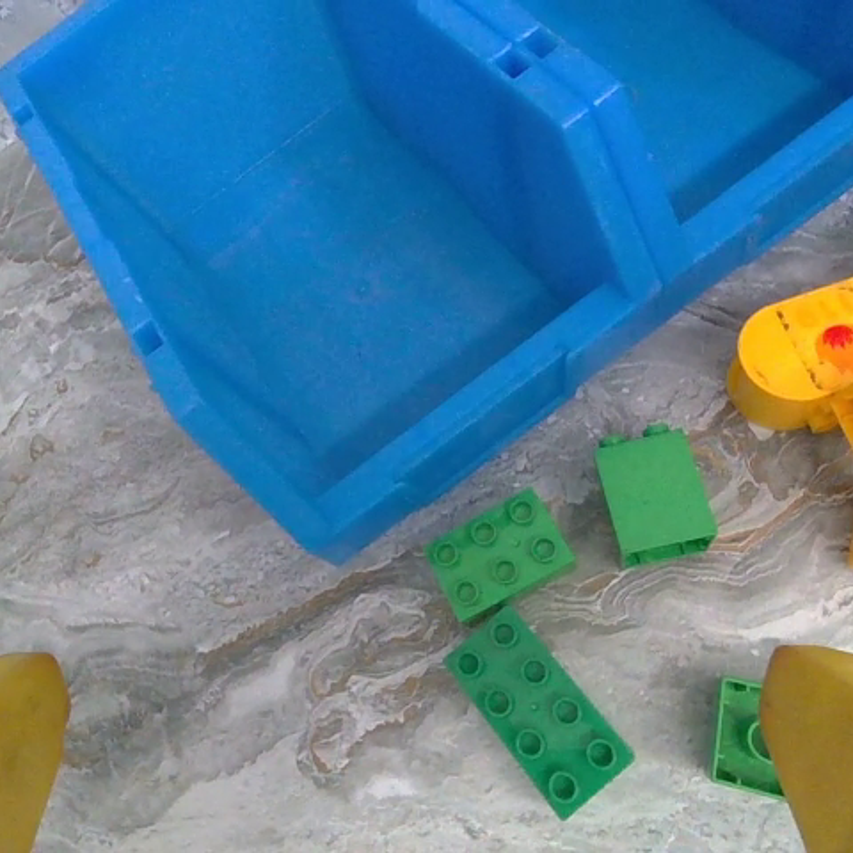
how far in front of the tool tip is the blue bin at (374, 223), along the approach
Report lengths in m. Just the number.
0.286
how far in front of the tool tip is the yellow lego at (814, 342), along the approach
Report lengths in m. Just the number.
0.161
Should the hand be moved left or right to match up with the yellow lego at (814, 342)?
right
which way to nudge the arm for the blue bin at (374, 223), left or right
left
